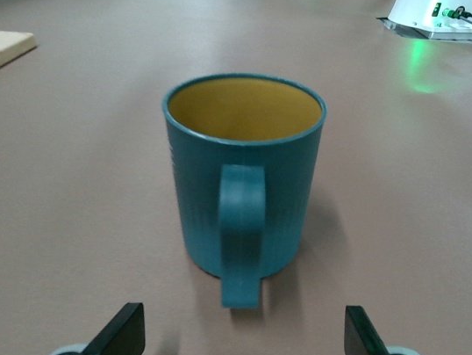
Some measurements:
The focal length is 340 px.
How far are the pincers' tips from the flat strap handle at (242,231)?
5.0 centimetres
